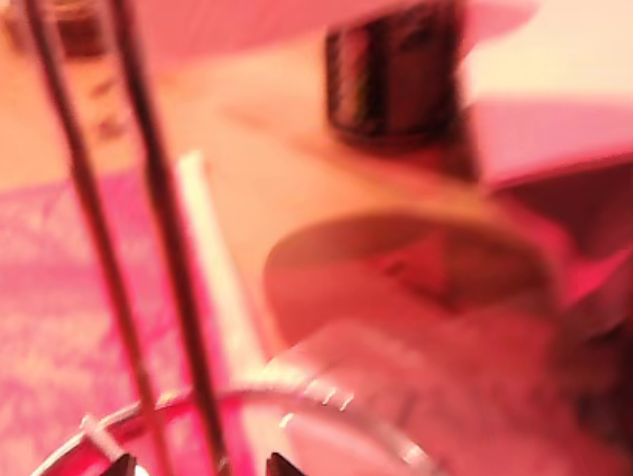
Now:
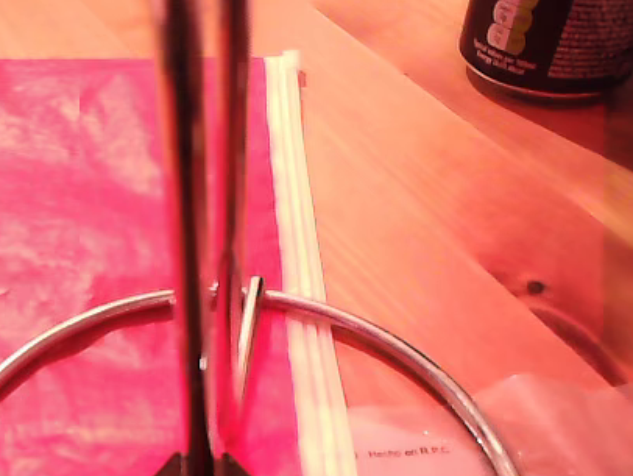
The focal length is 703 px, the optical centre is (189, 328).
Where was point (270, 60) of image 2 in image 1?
[182, 159]
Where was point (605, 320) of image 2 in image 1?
[448, 280]
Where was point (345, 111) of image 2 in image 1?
[246, 181]
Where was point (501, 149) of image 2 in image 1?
[364, 184]
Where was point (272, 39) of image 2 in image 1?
[183, 144]
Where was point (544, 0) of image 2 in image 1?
[368, 75]
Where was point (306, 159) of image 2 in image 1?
[221, 218]
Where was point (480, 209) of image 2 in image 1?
[353, 227]
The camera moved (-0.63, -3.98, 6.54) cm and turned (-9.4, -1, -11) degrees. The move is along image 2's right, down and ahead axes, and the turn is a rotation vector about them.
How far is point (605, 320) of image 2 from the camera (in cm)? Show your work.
Match in image 1: (448, 280)
Lens distortion: small
With the camera's turn undone = (448, 280) rotated by (9.4, 1, 11) degrees = (483, 215)
Parallax in x = 483 - 605 = -122 px
Pixels from centre = 483 - 189 = 294 px
Depth = (focal length * move right - pixels from centre * move ahead) / parallax = (703 * (-0.63) - 294 * 6.54) / (-122) = (-442.89 - 1922.76) / (-122) = -2365.65 / (-122) = 19.4 cm
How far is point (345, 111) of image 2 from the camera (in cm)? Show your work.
Match in image 1: (246, 181)
Lens distortion: small
With the camera's turn undone = (246, 181) rotated by (9.4, 1, 11) degrees = (301, 71)
Parallax in x = 301 - 345 = -44 px
Pixels from centre = 301 - 189 = 112 px
Depth = (focal length * move right - pixels from centre * move ahead) / parallax = (703 * (-0.63) - 112 * 6.54) / (-44) = (-442.89 - 732.48) / (-44) = -1175.37 / (-44) = 26.7 cm
